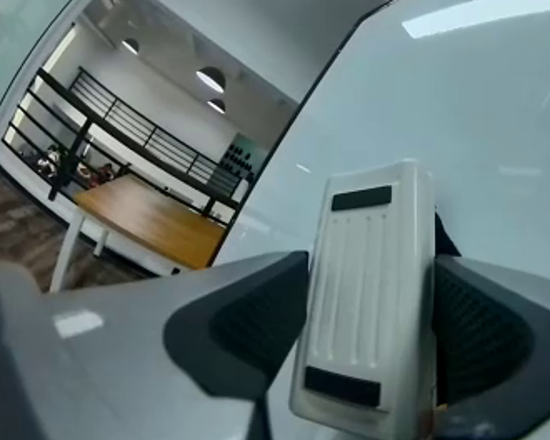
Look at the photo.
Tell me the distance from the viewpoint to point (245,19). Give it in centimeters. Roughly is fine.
~200 centimeters

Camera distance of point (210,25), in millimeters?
~1975 millimeters

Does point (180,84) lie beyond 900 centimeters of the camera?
no

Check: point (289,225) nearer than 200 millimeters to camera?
no

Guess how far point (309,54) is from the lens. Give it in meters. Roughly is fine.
~2.26 meters

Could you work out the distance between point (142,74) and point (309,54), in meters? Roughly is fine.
~4.34 meters

